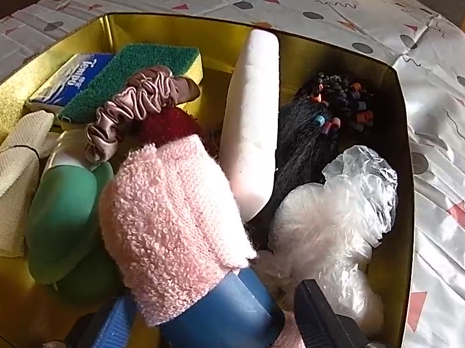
Measured from the camera, the closer of the pink towel at pixel [173, 234] and the green sponge at pixel [137, 56] is the pink towel.
As the crow flies, the pink towel at pixel [173, 234] to the green sponge at pixel [137, 56] is 19.1 cm.
To fit around the pink towel at pixel [173, 234], the fingers should spread 4.7 cm.
